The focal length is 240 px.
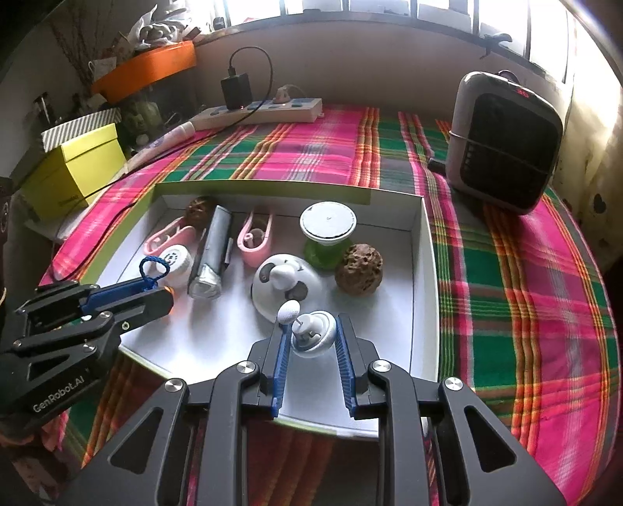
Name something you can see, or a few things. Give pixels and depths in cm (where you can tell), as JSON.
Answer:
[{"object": "heater", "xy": [501, 144]}, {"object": "white dome toy", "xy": [287, 283], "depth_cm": 13.0}, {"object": "green-and-white spool", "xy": [327, 233], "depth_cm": 13.7}, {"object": "ball-tipped stem", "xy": [311, 330], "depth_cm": 10.6}, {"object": "shallow white box", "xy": [425, 273], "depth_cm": 12.5}]

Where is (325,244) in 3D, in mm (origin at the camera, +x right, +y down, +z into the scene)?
(9, -9, 136)

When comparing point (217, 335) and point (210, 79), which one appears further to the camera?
point (210, 79)

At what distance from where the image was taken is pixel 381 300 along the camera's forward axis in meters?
0.14

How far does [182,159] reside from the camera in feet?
0.99

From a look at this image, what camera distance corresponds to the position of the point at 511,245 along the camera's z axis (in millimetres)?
162

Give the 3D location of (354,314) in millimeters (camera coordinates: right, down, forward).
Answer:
(26, 32, 139)

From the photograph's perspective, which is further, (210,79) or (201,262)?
(210,79)

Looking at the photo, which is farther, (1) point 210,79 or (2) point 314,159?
(1) point 210,79

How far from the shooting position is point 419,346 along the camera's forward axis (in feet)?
0.36

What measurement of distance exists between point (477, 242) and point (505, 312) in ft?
0.22

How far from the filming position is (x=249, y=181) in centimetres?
17.4

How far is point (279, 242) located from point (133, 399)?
0.16 meters

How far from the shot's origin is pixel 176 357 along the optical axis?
0.13 meters

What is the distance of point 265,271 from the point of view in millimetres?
140

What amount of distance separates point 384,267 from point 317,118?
0.32m

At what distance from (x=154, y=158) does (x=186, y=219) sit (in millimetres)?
267

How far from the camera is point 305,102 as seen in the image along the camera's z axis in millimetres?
345
